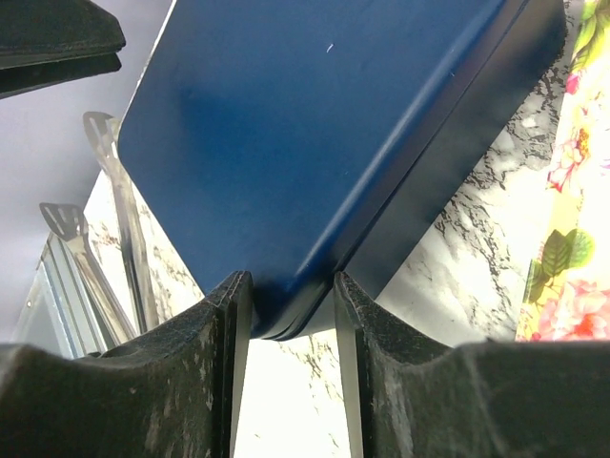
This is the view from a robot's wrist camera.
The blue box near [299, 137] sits 5.6 cm from the gripper's fingertips.
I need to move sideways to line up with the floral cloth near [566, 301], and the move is 10.6 cm to the right.
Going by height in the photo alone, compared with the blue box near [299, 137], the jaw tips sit lower.
